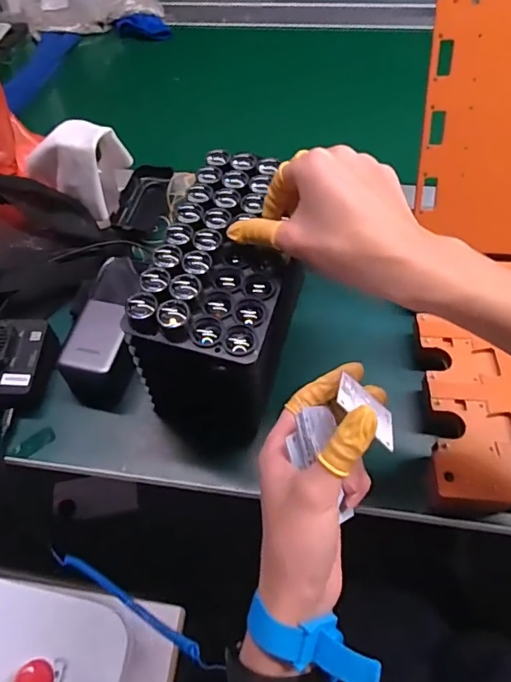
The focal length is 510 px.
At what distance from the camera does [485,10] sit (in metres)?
0.42

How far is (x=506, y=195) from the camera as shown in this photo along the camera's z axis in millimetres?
479

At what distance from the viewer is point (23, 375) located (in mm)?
448

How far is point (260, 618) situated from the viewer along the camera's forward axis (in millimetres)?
314

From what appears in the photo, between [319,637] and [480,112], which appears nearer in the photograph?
[319,637]

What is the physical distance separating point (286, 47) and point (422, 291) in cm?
85.6

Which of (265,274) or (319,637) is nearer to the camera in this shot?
(319,637)

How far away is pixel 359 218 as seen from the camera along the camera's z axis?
1.021ft

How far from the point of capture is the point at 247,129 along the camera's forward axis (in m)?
1.09

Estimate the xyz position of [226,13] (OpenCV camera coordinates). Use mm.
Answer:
(-52, -586, 848)

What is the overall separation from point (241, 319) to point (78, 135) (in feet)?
0.94

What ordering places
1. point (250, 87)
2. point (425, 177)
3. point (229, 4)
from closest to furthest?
point (425, 177) → point (229, 4) → point (250, 87)

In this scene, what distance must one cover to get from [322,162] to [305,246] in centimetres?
5.5

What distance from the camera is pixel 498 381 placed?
0.45 meters

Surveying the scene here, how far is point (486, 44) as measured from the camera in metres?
0.43

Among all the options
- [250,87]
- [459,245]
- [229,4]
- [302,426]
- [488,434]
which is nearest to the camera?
[459,245]

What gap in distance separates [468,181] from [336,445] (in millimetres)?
310

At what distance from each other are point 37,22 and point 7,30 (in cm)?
5.9

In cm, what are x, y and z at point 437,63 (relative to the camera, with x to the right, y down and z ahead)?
(16.4, -25.1, 44.5)

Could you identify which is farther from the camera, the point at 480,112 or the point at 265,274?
the point at 480,112

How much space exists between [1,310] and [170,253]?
0.24 m

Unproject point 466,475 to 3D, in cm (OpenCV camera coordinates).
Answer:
(15.8, 9.9, 40.5)

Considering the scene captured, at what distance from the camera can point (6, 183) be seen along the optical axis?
0.50 metres
